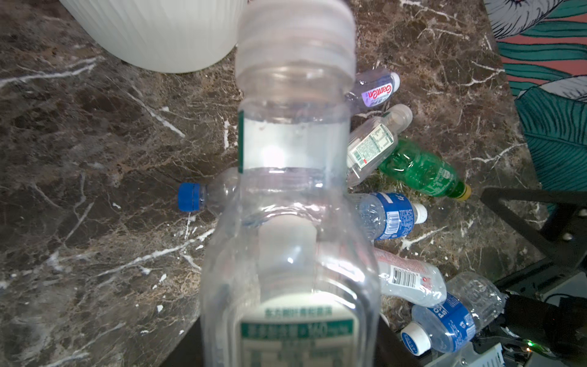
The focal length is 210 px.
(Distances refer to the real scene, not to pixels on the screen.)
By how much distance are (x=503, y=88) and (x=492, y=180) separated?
9.06 inches

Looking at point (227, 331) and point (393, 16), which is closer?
point (227, 331)

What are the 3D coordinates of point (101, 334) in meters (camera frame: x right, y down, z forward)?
(-0.200, 0.158, 0.221)

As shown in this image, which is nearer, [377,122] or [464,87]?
[377,122]

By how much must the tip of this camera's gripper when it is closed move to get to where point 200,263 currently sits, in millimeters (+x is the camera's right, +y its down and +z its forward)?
(-108, 50, 164)

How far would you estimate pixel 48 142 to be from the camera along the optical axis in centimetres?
23.3

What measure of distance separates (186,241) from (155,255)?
3.6cm

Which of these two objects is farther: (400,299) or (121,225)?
(400,299)

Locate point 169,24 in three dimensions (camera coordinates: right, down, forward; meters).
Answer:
(-0.118, -0.143, 0.207)

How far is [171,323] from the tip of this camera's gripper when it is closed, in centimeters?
22.6

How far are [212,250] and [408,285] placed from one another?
0.296m

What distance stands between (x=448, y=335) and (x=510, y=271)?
0.266 metres

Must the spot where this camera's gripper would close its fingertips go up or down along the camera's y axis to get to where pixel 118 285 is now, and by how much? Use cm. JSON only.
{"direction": "down", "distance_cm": 6.3}

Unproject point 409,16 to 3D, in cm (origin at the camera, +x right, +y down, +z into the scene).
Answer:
(26.0, -32.0, 43.8)

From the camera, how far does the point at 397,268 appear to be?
27.3 cm

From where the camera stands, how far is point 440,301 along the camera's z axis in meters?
0.277

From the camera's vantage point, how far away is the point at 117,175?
0.247 m

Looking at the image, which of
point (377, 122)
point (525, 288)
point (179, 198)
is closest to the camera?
point (179, 198)

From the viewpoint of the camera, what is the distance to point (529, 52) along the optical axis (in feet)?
1.687

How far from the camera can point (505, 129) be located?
0.472 m

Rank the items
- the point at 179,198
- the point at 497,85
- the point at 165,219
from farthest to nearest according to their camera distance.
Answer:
the point at 497,85 > the point at 165,219 > the point at 179,198

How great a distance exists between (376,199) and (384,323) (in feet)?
0.767

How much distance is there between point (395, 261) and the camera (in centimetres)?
27.9

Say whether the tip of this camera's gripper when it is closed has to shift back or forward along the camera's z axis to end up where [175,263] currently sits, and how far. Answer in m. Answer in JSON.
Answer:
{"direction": "forward", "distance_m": 0.156}

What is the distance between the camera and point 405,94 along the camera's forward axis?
401 millimetres

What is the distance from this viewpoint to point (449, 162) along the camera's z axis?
40.8 cm

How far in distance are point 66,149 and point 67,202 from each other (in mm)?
58
